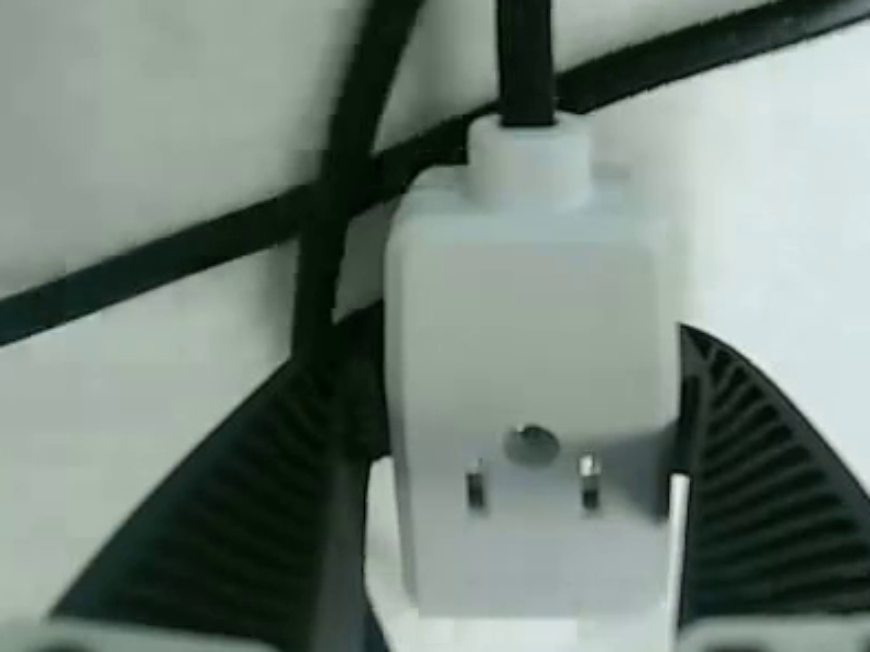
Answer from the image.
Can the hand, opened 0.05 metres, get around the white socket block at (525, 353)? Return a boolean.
true
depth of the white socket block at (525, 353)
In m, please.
0.10 metres, roughly.
